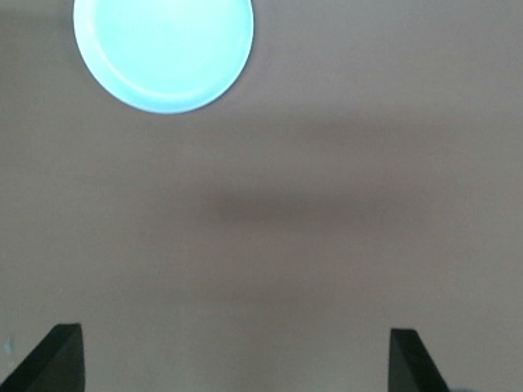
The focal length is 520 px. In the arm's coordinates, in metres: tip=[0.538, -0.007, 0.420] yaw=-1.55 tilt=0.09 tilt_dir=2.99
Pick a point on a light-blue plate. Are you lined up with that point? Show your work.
Light-blue plate: at (162, 4)
Going straight down, the gripper lands at: (268, 127)
Error right in the image ≈ -0.109 m
Error up in the image ≈ 0.132 m
Image right, in the arm's axes = (cos(yaw), sin(yaw)) = (cos(-1.55), sin(-1.55)) = (0.021, -1.000)
Image up, in the arm's axes = (-sin(yaw), cos(yaw)) = (1.000, 0.021)
Move = error right * image right + error up * image up = -0.109 * (0.021, -1.000) + 0.132 * (1.000, 0.021) = (0.130, 0.112) m
Target = tip + move = (0.538, -0.007) + (0.130, 0.112) = (0.668, 0.105) m
Distance to move = sqrt(0.130^2 + 0.112^2) = 0.172 m
Lined up (within 0.02 m)? 0.172 >= 0.02, so no
